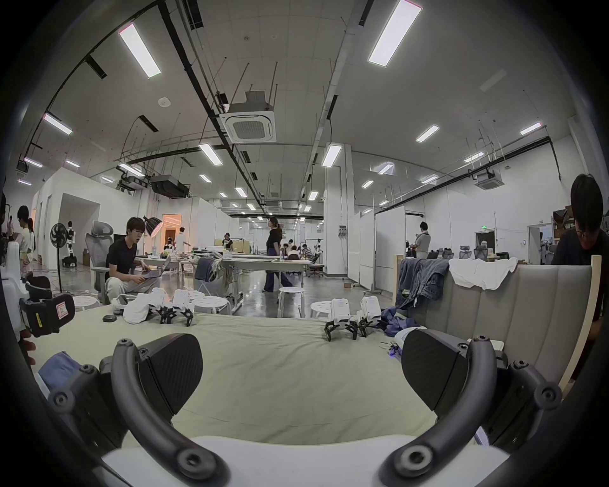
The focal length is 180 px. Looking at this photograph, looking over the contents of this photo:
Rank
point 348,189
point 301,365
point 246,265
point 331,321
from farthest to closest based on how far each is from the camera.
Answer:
point 348,189 → point 246,265 → point 331,321 → point 301,365

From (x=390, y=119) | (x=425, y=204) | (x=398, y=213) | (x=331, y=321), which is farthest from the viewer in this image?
(x=425, y=204)

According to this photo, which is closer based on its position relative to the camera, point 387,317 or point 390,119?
point 387,317

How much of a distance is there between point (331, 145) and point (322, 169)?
2970 mm

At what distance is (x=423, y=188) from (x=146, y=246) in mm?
12080

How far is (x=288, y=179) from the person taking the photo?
25.772ft

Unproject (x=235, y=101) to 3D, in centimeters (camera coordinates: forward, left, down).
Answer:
(394.8, 204.5, -417.6)

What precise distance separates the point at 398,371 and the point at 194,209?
775.0cm

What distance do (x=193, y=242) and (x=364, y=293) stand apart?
6235mm

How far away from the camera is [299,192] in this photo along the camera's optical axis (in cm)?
797.2

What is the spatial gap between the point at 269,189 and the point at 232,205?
6.159 feet

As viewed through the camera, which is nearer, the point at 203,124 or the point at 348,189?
the point at 203,124

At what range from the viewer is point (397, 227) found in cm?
324.3

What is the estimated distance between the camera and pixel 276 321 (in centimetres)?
97.3

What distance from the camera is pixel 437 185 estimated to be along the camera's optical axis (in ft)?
20.125

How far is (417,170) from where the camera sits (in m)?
6.928

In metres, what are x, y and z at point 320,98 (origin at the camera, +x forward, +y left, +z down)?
(3.978, -0.447, -4.071)

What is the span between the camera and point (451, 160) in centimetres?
560.8

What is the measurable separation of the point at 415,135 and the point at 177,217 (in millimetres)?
9712

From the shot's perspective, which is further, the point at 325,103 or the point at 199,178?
the point at 199,178

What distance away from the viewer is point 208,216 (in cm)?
688.1

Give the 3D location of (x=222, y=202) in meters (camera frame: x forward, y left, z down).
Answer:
(7.722, 3.864, -1.938)

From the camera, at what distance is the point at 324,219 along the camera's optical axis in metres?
6.265
